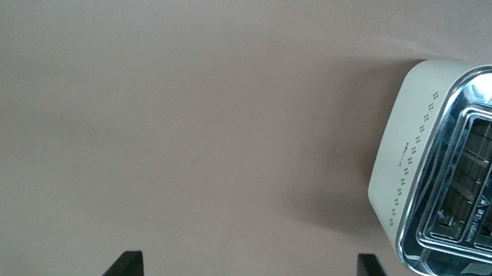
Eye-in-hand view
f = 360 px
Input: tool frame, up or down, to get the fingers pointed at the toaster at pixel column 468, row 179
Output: Down.
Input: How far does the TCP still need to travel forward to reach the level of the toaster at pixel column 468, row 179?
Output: 238 millimetres.
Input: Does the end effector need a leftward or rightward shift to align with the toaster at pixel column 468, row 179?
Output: Right.
